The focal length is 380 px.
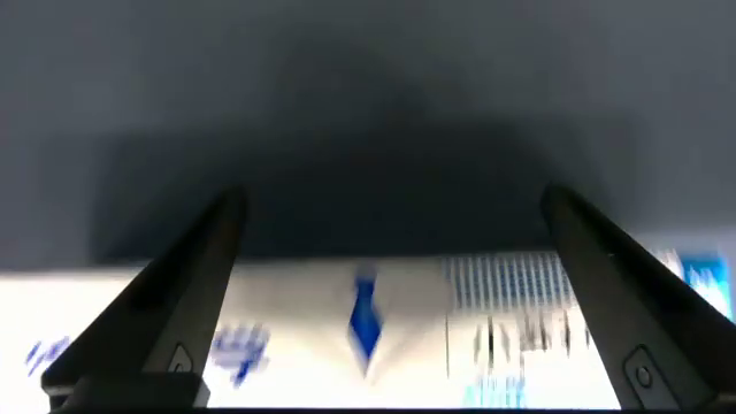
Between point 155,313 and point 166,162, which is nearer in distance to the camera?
point 155,313

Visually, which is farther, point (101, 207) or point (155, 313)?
point (101, 207)

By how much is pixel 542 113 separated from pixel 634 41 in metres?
0.052

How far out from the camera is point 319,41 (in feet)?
0.511

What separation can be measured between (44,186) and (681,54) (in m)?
0.276

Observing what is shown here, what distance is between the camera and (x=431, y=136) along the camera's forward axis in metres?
0.160

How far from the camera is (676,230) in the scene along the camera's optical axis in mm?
164

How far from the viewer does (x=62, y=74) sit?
0.507 feet

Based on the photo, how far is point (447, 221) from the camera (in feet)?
0.535

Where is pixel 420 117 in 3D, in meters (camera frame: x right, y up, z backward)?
(0.022, 0.040, -0.160)

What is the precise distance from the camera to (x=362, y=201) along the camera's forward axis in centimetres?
16.1

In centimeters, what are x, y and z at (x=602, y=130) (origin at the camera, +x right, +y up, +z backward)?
(10.1, 3.6, -16.2)

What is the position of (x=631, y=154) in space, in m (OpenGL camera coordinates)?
(0.113, 0.025, -0.161)

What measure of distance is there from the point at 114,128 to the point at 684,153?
24.1 centimetres

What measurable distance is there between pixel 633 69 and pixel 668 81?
0.053ft

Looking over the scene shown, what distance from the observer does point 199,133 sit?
0.157 m

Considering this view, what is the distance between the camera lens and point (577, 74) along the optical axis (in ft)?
0.533

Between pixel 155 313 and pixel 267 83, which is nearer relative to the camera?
pixel 155 313

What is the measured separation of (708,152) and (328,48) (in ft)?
0.551

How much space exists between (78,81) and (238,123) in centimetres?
6.7

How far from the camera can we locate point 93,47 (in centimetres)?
15.3
